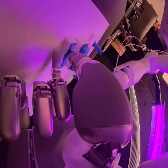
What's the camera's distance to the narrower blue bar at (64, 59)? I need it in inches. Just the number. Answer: 5
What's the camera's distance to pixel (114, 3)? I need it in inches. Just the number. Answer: 7
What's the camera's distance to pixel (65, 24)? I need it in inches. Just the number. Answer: 3
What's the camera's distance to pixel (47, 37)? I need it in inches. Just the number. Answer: 3
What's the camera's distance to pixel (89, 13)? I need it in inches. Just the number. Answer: 4
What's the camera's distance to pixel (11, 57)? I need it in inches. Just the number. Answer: 2
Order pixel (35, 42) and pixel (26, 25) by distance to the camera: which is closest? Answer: pixel (26, 25)
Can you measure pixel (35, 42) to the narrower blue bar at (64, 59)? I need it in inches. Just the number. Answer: 3
